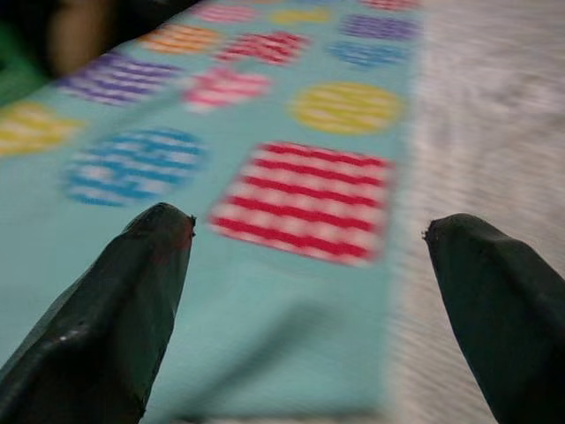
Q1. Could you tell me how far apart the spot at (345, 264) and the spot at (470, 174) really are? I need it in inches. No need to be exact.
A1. roughly 7 inches

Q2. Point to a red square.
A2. (305, 199)

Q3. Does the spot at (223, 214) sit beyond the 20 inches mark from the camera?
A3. no

